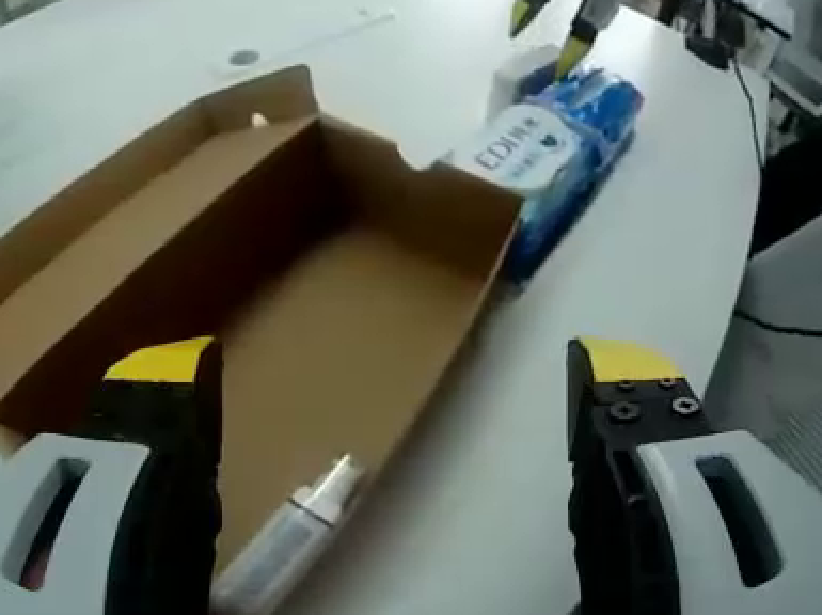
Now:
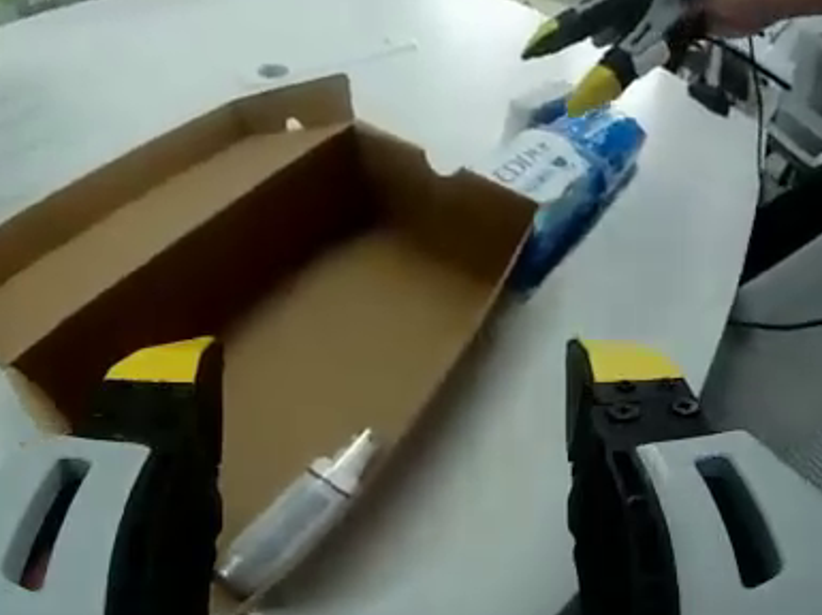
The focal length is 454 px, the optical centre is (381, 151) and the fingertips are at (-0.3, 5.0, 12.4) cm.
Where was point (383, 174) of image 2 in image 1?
[354, 170]
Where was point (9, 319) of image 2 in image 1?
out of view
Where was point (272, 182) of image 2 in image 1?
[241, 185]
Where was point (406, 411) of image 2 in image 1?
[393, 427]
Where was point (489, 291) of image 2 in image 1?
[479, 289]
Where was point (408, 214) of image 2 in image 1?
[385, 211]
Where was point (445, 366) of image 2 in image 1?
[435, 373]
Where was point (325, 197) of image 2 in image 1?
[297, 196]
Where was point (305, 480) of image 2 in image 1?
[287, 510]
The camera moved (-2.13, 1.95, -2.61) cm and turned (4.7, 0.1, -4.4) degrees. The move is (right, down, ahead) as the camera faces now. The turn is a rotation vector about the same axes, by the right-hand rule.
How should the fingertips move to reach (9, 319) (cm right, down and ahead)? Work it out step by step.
Same point in image 1: out of view, so can't triangulate
Depth by eye ≈ 19.4 cm
Right of the camera ≈ -23.0 cm
Down from the camera ≈ 10.3 cm
From the fingertips = (right, down, depth) − fingertips = (-23.0, 10.3, 19.4) − (-0.3, 5.0, 12.4) = (-22.7, 5.3, 7.0) cm
Is that point where the fingertips would close? no
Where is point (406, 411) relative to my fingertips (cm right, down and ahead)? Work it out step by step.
Same point in image 1: (393, 427)
Lens distortion: large, but it has little effect on this depth
With the camera's turn undone = (393, 427) rotated by (-4.7, -0.1, 4.4) degrees = (369, 481)
Shift in y = 481 − 411 = 70 px
Pixels from centre = 481 − 151 = 330 px
Depth = (focal length × move down − pixels from centre × move ahead) / shift = (454 × 1.95 − 330 × (-2.61)) / 70 = (885.3 − (-861.3)) / 70 = 1746.6 / 70 = 25.0 cm
Right of the camera ≈ 1.6 cm
Down from the camera ≈ 16.2 cm
From the fingertips = (right, down, depth) − fingertips = (1.6, 16.2, 25.0) − (-0.3, 5.0, 12.4) = (1.9, 11.2, 12.6) cm
Is that point where the fingertips would close? no
